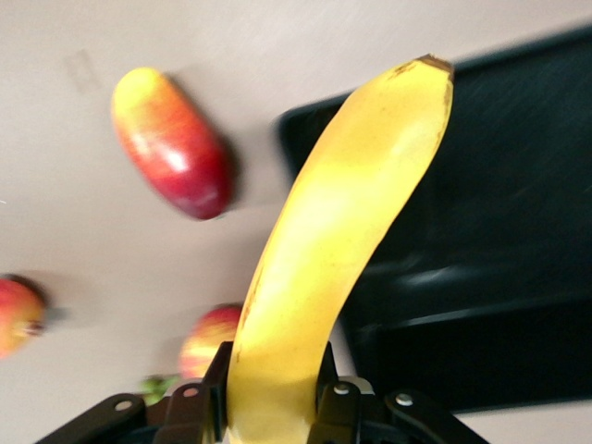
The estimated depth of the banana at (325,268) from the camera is 112 mm.
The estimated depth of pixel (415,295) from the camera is 339 mm.
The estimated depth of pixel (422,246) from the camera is 318 mm.
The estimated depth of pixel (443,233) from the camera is 311 mm.
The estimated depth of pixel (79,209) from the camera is 339 mm.
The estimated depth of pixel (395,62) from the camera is 261 mm.
